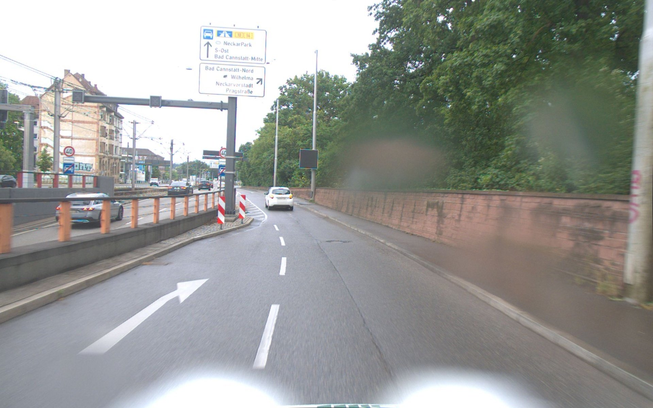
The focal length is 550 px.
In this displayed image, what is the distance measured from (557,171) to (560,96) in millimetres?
4234

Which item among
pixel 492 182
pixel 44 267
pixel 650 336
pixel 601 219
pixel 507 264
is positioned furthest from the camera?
pixel 492 182

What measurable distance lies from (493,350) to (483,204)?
29.0 feet

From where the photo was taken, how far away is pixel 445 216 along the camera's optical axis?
17.5 metres

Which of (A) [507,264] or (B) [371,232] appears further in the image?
(B) [371,232]

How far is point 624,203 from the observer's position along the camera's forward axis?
891cm

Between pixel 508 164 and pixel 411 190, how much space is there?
24.2 ft

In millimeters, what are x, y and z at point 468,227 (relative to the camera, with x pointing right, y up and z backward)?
(3870, -738, -15506)

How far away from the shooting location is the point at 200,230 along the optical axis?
20.9 metres

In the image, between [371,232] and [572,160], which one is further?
[371,232]

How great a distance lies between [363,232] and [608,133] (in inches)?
495

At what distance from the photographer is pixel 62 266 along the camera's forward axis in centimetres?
928

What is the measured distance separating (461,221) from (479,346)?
32.7 feet

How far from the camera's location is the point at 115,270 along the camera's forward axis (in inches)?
439

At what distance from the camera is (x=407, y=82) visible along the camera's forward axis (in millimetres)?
37785

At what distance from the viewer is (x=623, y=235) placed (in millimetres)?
8924

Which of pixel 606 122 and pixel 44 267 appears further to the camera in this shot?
pixel 606 122

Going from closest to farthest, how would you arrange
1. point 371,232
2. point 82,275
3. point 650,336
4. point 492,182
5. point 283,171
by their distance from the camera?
point 650,336 → point 82,275 → point 492,182 → point 371,232 → point 283,171

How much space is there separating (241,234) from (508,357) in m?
16.0

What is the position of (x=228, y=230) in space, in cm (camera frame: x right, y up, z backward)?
(-408, -112, -2164)

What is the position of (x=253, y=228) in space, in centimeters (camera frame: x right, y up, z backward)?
(-345, -117, -2430)

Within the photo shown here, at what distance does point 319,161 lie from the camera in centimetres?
4460

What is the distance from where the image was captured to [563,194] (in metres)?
12.2
